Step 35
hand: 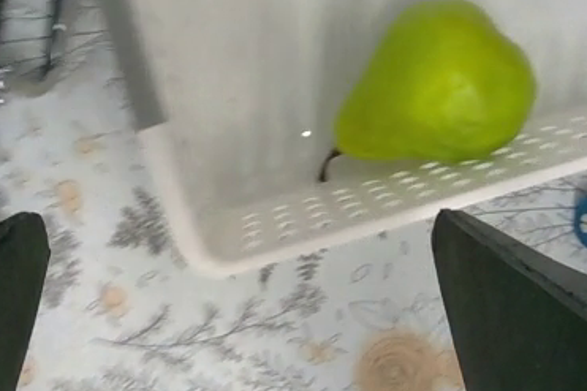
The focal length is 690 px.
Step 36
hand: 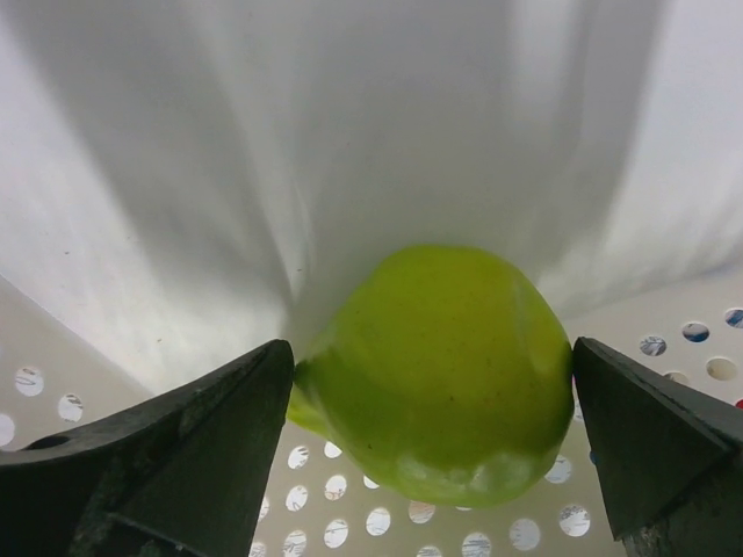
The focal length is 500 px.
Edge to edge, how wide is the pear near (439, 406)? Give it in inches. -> I'd estimate 2.7 inches.
